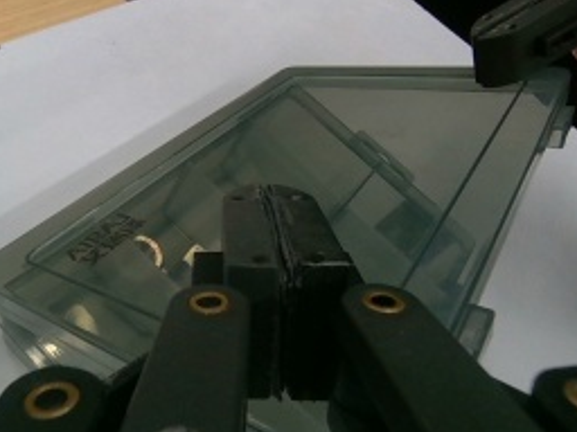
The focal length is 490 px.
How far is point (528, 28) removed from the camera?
7.61 inches

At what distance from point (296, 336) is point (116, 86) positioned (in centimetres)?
23.4

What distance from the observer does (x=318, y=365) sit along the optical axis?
0.084 m

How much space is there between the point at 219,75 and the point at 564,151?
31.5cm

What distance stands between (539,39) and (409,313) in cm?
16.4

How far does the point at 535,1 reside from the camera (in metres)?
0.206

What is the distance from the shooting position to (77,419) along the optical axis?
0.054 m

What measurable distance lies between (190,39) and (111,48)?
5.9 cm

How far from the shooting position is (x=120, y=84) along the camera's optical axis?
27.4 cm

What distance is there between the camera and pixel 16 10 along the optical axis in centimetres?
29.7

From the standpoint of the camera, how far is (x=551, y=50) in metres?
0.200

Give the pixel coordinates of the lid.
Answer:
(366, 154)

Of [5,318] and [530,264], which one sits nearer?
[5,318]

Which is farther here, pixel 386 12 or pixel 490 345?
pixel 386 12

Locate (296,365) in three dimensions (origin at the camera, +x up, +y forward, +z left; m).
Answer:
(-0.026, 0.085, -0.001)

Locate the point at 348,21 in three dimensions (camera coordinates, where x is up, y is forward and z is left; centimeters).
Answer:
(16.6, 43.0, -4.9)

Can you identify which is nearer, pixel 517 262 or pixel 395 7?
pixel 517 262

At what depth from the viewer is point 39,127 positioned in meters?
0.233
